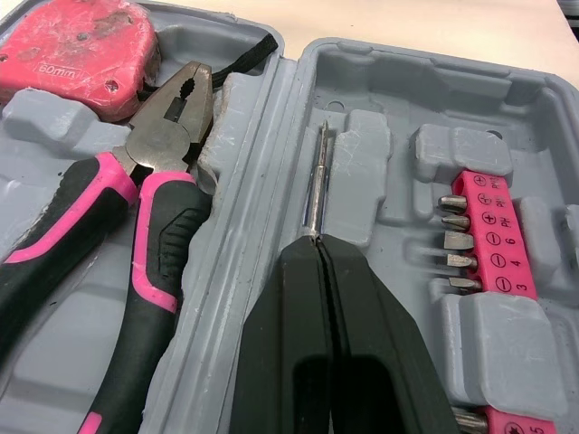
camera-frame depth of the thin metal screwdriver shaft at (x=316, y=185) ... 0.12 m
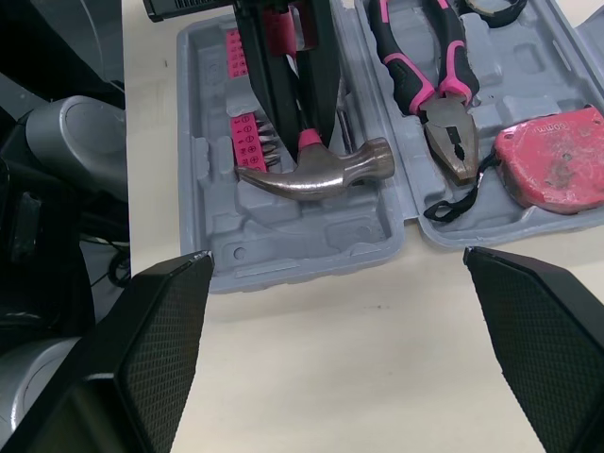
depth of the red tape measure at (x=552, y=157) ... 0.19 m
